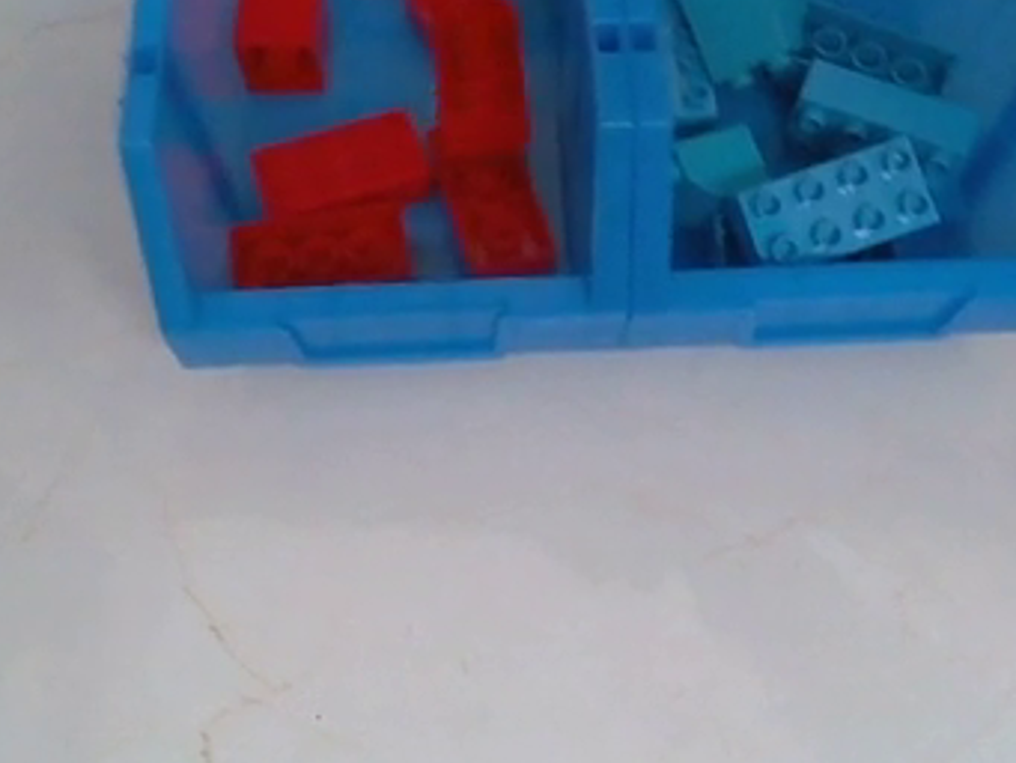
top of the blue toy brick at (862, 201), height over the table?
roughly 2.2 inches

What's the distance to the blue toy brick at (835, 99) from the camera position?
roughly 17.0 inches

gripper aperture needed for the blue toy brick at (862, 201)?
roughly 1.2 inches

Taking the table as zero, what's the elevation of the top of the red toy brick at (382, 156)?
roughly 1.0 inches

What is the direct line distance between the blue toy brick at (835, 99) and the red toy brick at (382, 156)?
roughly 6.7 inches

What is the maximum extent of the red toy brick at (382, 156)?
roughly 2.4 inches

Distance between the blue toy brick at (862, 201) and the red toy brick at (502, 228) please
roughly 4.9 inches

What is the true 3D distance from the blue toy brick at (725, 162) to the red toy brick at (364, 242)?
roughly 5.2 inches

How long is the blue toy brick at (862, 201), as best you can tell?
roughly 2.5 inches

